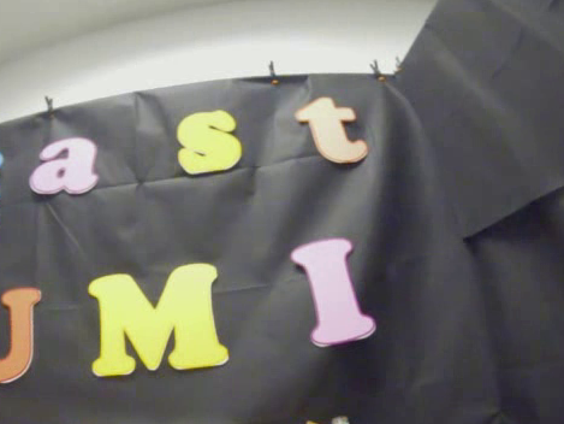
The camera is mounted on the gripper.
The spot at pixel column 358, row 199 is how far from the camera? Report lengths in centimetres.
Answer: 114.0 cm
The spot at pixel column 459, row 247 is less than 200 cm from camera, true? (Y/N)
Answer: Y
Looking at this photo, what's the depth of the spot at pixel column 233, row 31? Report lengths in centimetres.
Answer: 205.2 cm
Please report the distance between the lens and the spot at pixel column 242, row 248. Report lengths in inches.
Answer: 41.8 in
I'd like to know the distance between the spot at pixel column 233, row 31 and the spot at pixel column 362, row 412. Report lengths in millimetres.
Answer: 2184 mm
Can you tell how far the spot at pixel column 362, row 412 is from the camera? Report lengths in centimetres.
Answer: 83.4 cm
